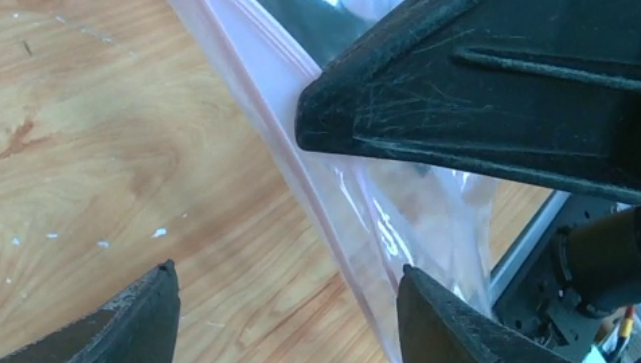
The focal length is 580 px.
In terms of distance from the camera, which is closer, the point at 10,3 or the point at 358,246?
the point at 358,246

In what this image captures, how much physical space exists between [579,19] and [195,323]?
0.197 m

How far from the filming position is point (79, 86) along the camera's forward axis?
0.267m

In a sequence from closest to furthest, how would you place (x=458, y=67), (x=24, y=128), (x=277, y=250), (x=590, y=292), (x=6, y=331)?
(x=458, y=67) < (x=6, y=331) < (x=24, y=128) < (x=277, y=250) < (x=590, y=292)

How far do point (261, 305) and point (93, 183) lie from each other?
0.096 meters

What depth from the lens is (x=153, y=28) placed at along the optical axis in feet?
0.997

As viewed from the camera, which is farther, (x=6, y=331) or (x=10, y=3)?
(x=10, y=3)

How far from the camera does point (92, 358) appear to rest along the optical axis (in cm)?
8.4

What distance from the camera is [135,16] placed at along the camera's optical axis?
300 mm

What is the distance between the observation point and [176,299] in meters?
0.137

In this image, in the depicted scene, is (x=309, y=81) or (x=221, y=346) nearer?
(x=309, y=81)

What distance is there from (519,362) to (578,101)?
0.064m

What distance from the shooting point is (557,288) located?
1.313ft

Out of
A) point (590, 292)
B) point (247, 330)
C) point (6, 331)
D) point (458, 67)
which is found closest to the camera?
point (458, 67)

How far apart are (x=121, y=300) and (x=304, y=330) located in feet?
0.593

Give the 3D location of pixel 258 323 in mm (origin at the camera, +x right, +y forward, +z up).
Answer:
(-30, 272, -68)

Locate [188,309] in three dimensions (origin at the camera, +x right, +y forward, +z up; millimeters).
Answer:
(-59, 255, -58)

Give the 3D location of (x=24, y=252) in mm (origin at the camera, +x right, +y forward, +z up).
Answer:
(-119, 225, -28)

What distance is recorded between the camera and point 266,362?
10.48 inches

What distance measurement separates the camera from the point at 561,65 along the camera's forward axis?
120 millimetres

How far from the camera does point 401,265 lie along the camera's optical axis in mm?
148

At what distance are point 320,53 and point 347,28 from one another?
22 millimetres

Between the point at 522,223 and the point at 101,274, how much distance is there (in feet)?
0.973
